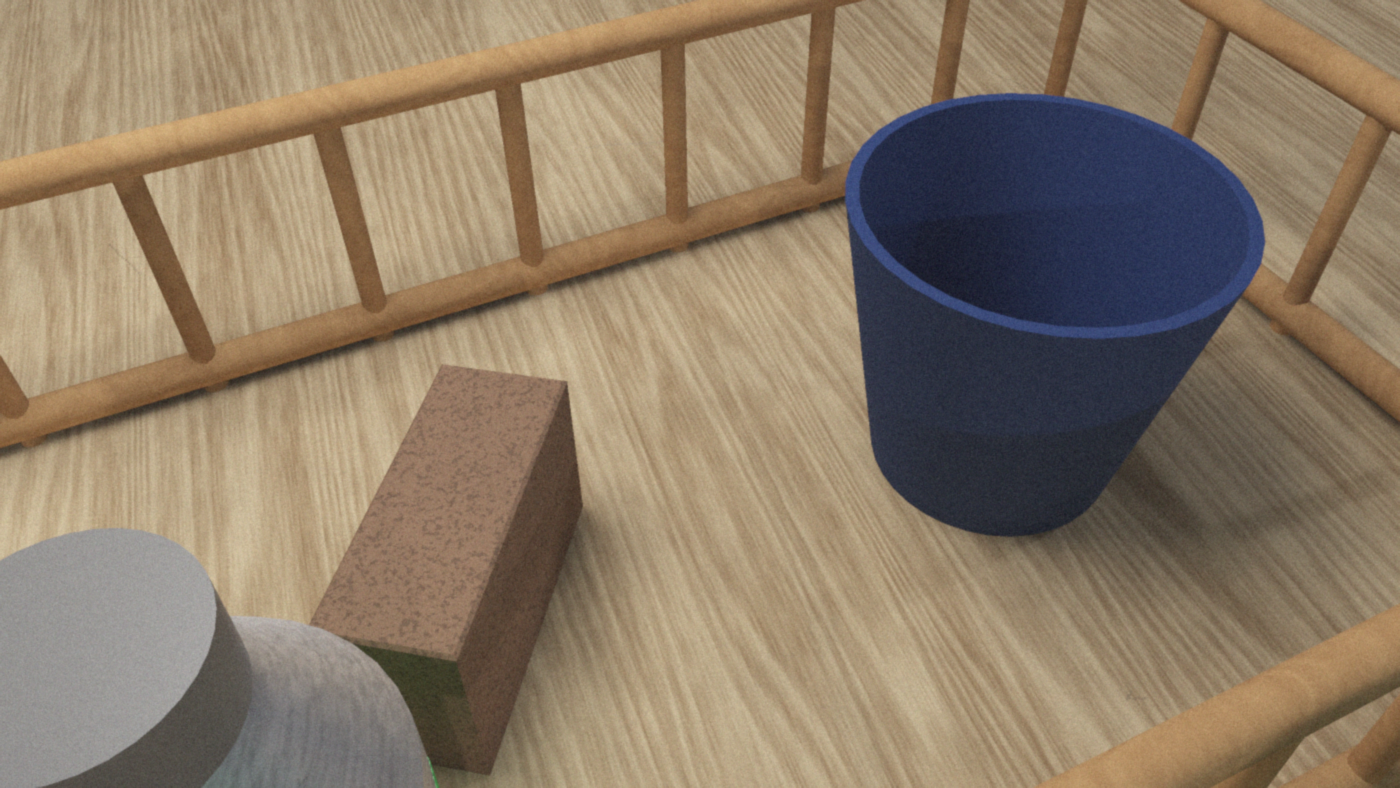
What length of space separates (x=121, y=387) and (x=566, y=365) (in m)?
0.116

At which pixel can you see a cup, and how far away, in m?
[1038, 253], 0.293 m

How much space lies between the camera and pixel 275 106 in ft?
0.887

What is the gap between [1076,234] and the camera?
286 mm

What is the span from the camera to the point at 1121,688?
0.248 meters

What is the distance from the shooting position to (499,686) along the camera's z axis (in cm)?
23.2

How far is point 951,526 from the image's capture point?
0.917 ft

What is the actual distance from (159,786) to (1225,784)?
0.156 m

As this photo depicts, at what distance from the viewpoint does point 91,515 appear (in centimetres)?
28.4

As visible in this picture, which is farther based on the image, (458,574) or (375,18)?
(375,18)

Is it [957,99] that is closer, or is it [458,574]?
[458,574]

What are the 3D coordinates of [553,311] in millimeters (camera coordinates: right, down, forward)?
(-43, -24, 336)

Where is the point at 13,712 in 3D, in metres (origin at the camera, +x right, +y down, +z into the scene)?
(-0.065, 0.030, 0.109)

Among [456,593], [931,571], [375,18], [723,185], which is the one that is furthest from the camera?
[375,18]

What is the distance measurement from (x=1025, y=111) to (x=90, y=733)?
0.772ft

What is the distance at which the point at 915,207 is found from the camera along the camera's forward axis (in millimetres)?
280

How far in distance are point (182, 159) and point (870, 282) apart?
0.526 feet

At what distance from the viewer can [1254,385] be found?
1.025 feet
